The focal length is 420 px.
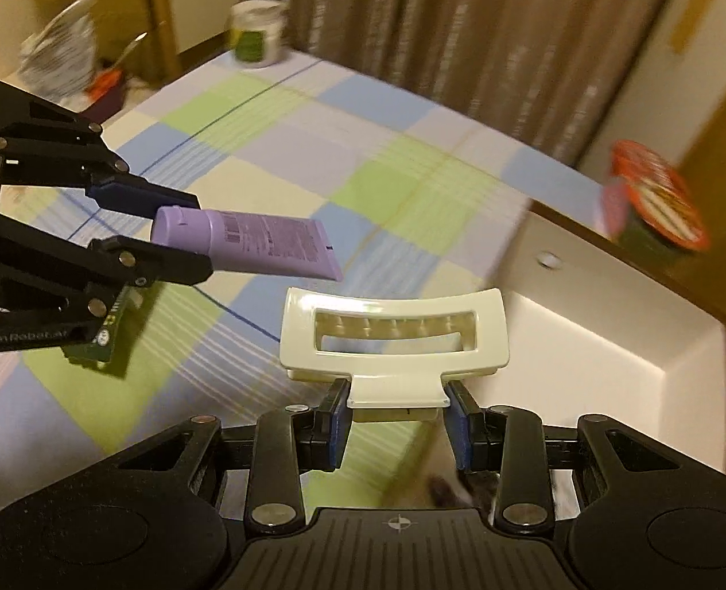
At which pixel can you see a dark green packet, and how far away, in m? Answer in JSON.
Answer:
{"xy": [113, 333], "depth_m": 0.310}

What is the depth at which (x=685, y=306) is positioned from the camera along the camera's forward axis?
320 millimetres

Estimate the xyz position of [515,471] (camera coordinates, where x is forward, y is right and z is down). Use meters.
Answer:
(0.069, 0.027, 0.032)

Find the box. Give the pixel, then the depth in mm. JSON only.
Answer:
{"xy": [618, 316], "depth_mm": 372}

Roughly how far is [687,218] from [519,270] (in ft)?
0.80

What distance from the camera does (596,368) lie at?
0.38 m

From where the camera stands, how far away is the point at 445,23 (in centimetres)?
126.9

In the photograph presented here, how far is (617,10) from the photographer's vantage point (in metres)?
0.91

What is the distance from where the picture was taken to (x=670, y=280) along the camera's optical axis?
0.32m

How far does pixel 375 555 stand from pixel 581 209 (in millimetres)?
570

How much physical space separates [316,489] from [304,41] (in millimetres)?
1721

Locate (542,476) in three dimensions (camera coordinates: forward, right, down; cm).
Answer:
(6.6, 3.1, 3.2)

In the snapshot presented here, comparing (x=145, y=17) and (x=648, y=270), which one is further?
(x=145, y=17)

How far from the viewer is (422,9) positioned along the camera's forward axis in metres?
1.24

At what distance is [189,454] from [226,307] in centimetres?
31.5

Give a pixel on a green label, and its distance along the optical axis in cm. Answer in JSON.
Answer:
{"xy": [257, 35], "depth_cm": 56.5}

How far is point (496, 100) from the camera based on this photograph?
1.40 meters

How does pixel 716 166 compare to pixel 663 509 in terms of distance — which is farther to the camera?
pixel 716 166

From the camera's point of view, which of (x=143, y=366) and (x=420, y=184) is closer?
(x=143, y=366)

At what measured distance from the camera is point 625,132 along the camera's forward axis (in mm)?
934
